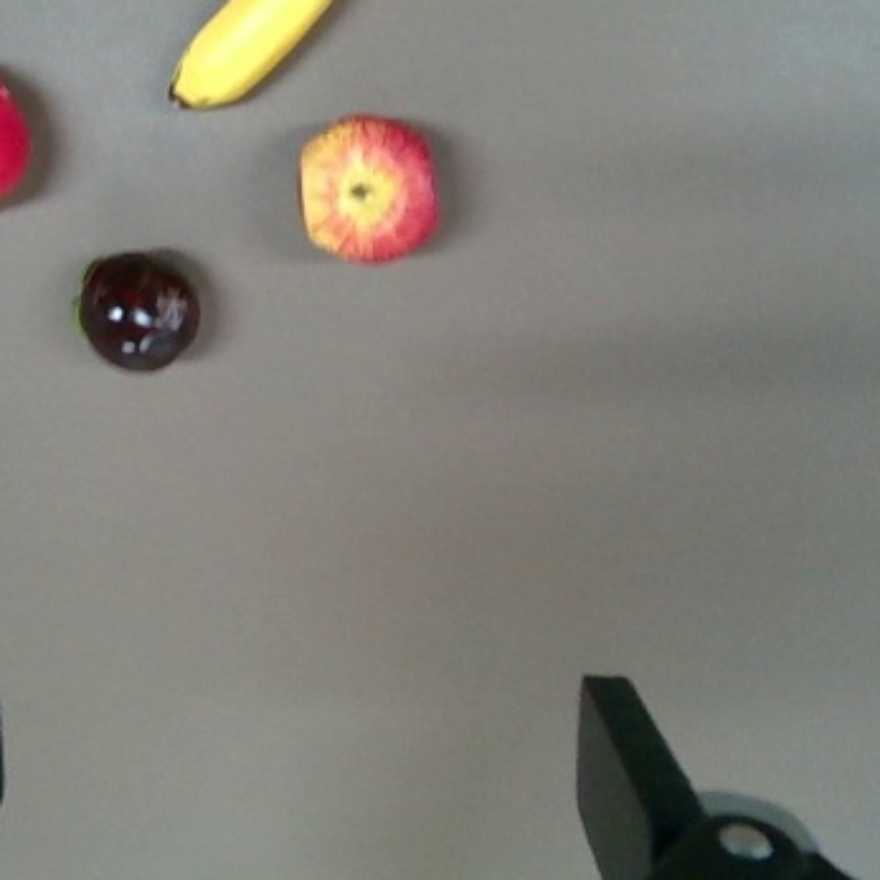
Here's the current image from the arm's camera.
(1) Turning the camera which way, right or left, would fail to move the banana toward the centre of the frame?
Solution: Right
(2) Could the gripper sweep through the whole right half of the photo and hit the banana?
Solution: No
